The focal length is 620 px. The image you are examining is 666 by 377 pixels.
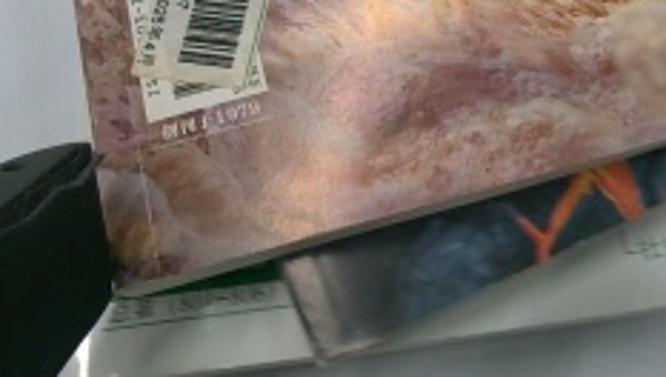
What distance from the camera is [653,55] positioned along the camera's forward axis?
90 mm

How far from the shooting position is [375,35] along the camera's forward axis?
92 millimetres

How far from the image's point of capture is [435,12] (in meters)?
0.093

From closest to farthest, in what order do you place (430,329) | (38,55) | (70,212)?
(70,212) < (430,329) < (38,55)

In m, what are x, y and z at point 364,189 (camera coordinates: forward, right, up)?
(0.094, 0.005, 0.000)

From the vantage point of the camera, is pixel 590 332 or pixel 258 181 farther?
pixel 590 332

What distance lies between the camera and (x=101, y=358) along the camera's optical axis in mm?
103

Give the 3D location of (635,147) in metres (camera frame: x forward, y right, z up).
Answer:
(0.096, 0.049, 0.007)

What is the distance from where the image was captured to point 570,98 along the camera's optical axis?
0.289ft

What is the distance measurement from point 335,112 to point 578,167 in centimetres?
4.0

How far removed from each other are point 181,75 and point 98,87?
0.50 inches

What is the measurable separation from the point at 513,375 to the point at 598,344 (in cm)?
1.8

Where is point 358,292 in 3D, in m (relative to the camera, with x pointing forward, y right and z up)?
(0.096, 0.004, -0.016)

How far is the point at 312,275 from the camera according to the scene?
97 mm

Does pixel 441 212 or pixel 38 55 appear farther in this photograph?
pixel 38 55

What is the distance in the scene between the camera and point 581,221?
0.316ft

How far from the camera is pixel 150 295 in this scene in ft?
0.346

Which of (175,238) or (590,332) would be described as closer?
(175,238)

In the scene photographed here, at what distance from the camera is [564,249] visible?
0.313 feet

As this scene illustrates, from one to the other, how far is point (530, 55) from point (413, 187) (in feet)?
0.087

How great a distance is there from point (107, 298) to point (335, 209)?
3.5 centimetres

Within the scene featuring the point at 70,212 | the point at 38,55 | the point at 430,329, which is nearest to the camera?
the point at 70,212
